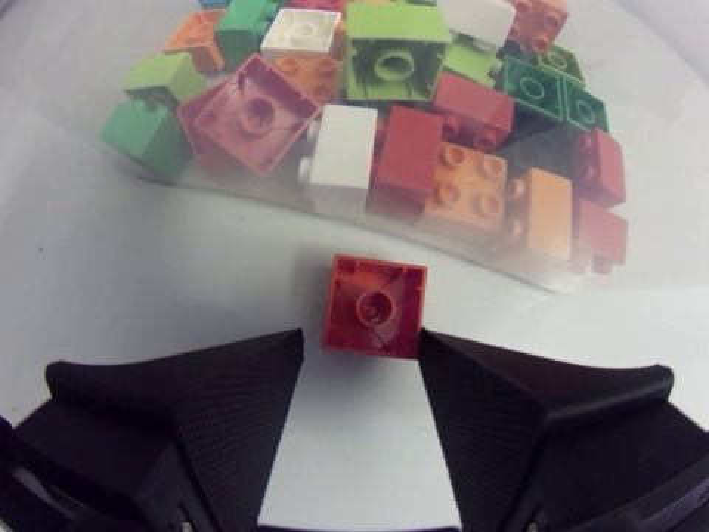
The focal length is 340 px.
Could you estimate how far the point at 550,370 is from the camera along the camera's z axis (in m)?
0.065

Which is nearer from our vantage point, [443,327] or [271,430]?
[271,430]

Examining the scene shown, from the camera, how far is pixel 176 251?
0.133 meters

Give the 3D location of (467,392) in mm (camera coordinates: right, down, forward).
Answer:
(29, 33, 80)

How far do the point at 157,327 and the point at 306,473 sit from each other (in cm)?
8.8

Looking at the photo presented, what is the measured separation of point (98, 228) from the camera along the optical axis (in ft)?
0.437

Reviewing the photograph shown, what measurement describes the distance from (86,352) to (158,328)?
4.9cm

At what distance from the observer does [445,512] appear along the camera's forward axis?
4.55 inches

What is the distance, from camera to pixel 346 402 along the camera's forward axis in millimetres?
125

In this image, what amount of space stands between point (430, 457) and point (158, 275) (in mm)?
139

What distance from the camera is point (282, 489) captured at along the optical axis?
0.116 metres

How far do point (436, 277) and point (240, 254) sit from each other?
0.082 meters

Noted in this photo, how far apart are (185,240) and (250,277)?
0.035 metres

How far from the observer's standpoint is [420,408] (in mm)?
125

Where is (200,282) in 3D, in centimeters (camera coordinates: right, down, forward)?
(-6.5, 0.8, 13.1)

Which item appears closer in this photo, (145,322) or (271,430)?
(271,430)

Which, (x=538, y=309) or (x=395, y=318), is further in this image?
(x=538, y=309)

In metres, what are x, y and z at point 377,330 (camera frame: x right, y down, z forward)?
(0.008, 0.022, 0.113)

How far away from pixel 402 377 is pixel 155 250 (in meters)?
0.120

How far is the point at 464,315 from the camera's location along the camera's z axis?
133 millimetres

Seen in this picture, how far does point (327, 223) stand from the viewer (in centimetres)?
13.8
